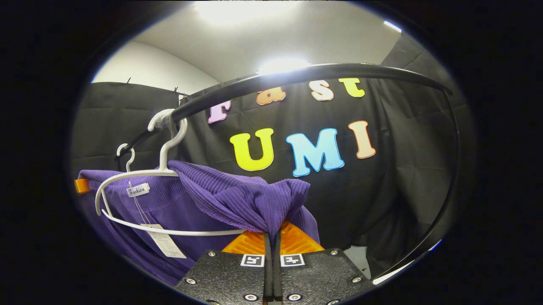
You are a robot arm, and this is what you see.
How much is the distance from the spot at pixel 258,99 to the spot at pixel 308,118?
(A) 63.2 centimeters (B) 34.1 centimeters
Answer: (B)
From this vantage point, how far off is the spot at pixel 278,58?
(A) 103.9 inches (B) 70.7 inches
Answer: (B)
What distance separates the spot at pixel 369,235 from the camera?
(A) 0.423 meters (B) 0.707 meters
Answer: (B)
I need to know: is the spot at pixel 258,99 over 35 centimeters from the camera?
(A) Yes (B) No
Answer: (A)
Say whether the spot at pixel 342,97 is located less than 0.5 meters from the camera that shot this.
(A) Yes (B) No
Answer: (B)
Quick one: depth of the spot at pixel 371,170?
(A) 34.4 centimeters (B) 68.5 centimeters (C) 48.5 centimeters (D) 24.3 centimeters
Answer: (B)
